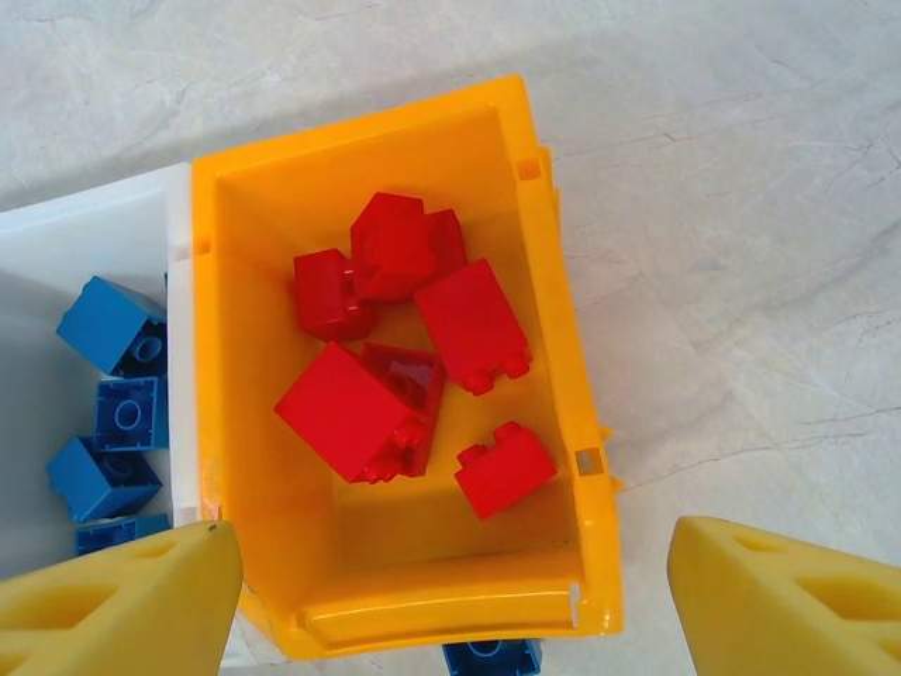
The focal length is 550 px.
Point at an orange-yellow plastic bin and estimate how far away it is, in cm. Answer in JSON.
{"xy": [423, 155], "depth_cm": 19.2}
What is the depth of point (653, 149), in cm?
24.1
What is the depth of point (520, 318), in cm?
23.4
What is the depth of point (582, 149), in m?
0.248
